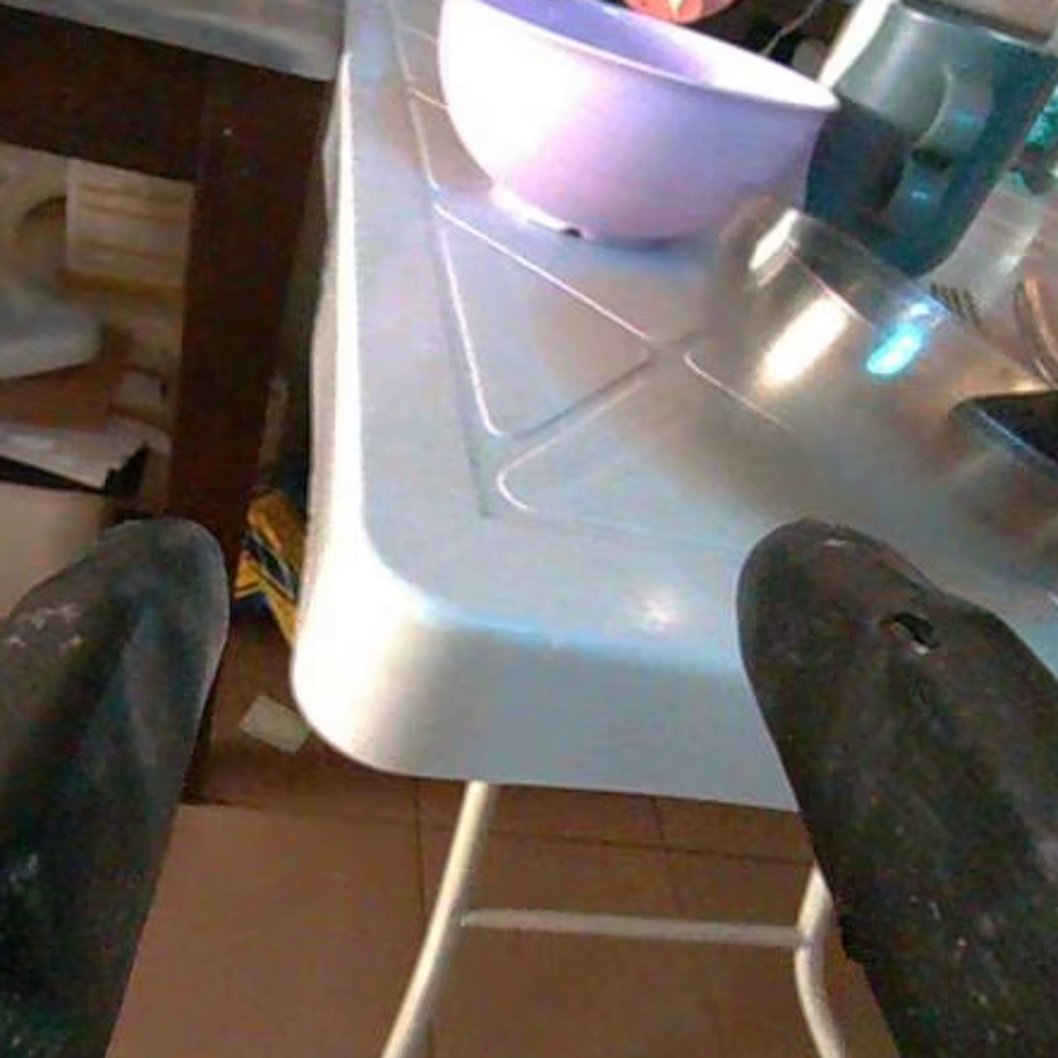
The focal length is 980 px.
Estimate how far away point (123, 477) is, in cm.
89.4
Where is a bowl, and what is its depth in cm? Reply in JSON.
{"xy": [628, 128], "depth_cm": 29.3}
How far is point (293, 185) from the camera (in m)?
0.533
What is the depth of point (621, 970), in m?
0.871
